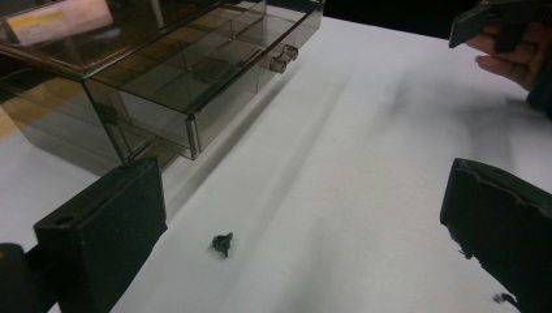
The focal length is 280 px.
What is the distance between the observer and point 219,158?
0.264m

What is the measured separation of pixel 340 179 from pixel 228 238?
0.111 metres

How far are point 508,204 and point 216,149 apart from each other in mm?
235

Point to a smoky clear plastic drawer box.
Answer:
(162, 72)

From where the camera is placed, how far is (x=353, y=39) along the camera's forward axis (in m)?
0.456

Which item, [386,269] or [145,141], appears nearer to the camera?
[386,269]

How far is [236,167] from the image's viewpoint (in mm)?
257

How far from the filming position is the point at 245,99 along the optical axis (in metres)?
0.204

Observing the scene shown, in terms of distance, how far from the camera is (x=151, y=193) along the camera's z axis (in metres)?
0.080

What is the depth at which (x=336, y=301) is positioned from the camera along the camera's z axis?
0.180 metres

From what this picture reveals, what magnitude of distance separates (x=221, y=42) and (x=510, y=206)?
0.260 meters

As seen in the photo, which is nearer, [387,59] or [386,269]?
[386,269]

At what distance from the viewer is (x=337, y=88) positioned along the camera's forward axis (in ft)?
1.163

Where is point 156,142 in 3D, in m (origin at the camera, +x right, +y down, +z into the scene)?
(-0.072, -0.009, 0.171)

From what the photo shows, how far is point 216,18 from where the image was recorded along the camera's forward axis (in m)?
0.254

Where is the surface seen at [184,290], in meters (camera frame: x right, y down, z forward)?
(-0.059, 0.086, 0.181)

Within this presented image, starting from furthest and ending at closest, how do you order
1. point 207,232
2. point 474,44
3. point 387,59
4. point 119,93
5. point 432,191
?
point 387,59
point 474,44
point 432,191
point 207,232
point 119,93

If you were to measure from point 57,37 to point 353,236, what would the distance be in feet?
0.831
